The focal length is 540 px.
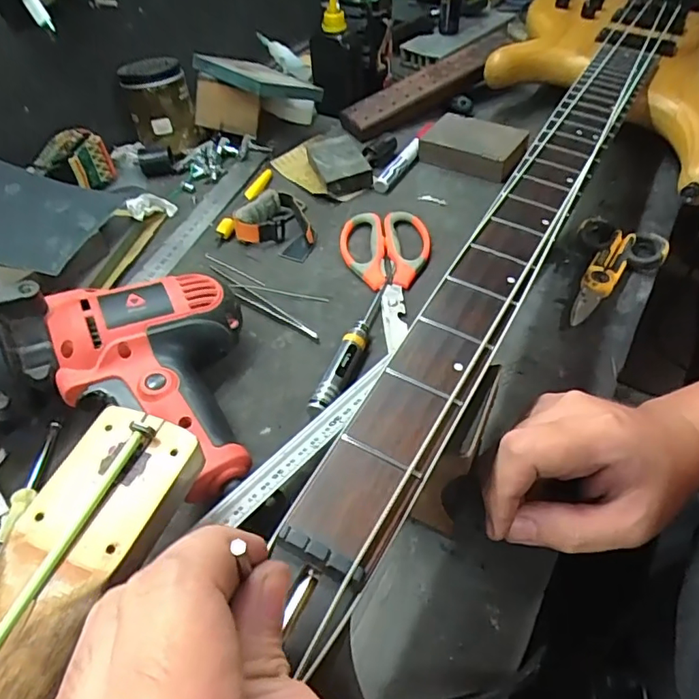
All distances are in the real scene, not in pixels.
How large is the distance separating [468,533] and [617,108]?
1.283ft

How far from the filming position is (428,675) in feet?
0.893

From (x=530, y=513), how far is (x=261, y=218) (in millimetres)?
373

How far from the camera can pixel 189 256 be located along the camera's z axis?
20.18 inches

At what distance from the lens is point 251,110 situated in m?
0.612

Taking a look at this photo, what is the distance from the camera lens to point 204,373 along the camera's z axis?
39.2 cm

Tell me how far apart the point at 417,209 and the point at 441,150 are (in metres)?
0.095

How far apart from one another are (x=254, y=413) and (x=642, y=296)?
330 mm

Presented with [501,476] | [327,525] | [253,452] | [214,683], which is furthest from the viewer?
[253,452]

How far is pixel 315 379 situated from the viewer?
40.4cm

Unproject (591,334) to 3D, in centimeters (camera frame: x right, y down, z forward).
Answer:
(18.9, -1.2, 41.7)

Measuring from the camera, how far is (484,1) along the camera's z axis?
32.45 inches

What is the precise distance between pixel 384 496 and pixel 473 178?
442 millimetres

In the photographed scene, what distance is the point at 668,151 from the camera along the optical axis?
1.834 ft

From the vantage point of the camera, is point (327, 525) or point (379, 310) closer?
point (327, 525)

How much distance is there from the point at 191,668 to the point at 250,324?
35.4cm

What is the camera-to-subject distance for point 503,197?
379mm

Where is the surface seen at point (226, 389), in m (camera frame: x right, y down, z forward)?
(-0.092, 0.030, 0.398)

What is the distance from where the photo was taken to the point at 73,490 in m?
0.256

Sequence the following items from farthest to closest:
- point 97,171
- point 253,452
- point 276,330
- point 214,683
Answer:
1. point 97,171
2. point 276,330
3. point 253,452
4. point 214,683

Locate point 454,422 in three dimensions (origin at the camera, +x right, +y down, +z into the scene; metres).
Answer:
(0.050, 0.035, 0.254)

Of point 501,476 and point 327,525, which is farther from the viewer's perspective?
point 501,476

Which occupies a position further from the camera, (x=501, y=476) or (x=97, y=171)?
(x=97, y=171)
